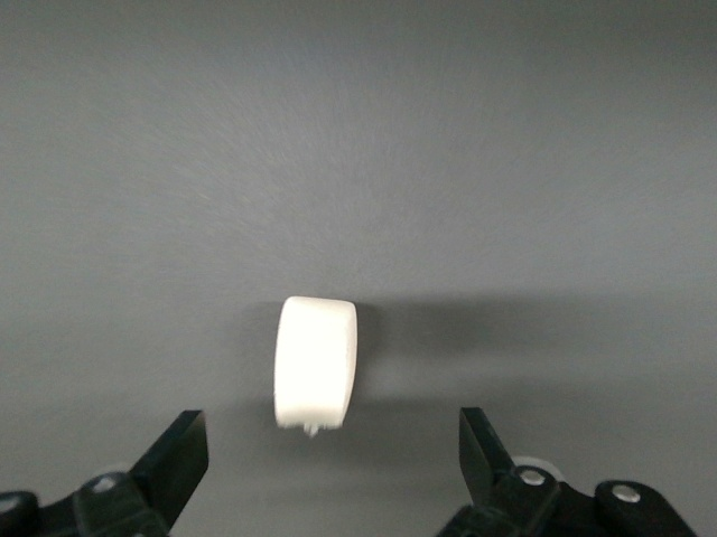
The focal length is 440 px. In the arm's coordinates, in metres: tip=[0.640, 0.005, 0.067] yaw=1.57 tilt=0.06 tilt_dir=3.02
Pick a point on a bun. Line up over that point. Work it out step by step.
Bun: at (317, 361)
Where the gripper would land: (338, 409)
Error right in the picture ≈ -0.008 m
Error up in the picture ≈ 0.022 m
Picture right, in the arm's axes = (cos(yaw), sin(yaw)) = (cos(1.57), sin(1.57)) = (0.001, 1.000)
Picture up, in the arm's axes = (-sin(yaw), cos(yaw)) = (-1.000, 0.001)
Move = error right * picture right + error up * picture up = -0.008 * (0.001, 1.000) + 0.022 * (-1.000, 0.001) = (-0.022, -0.008) m
Goal = tip + move = (0.640, 0.005) + (-0.022, -0.008) = (0.618, -0.003) m
Distance to move = sqrt((-0.022)^2 + (-0.008)^2) = 0.023 m
Lined up to begin with (within 0.02 m)? 0.023 >= 0.02, so no
